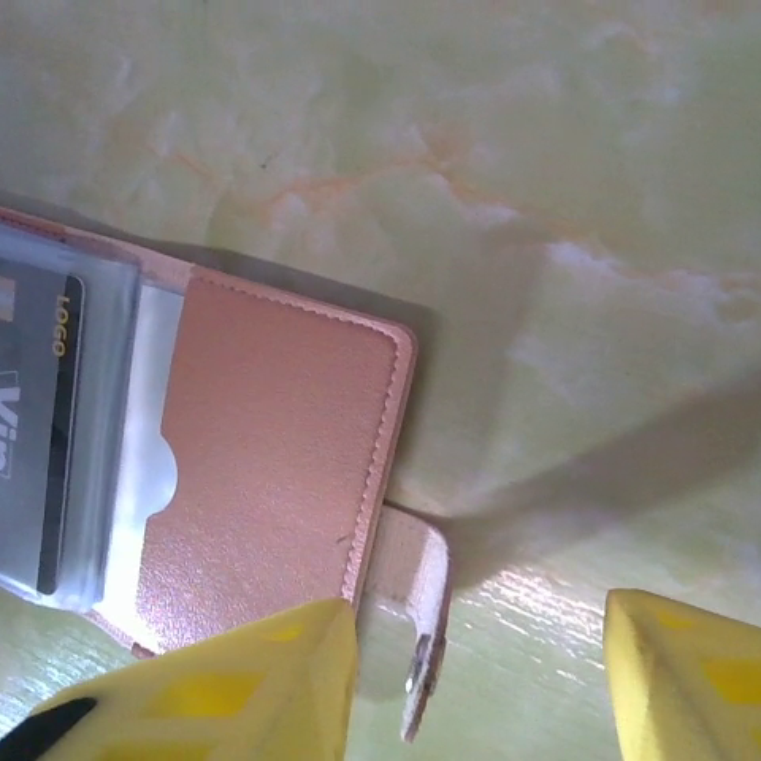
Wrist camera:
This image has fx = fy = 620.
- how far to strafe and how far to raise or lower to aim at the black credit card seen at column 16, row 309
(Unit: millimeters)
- You'd go 117 millimeters to the left and 23 millimeters up.
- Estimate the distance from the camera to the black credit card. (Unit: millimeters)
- 156 millimeters from the camera.
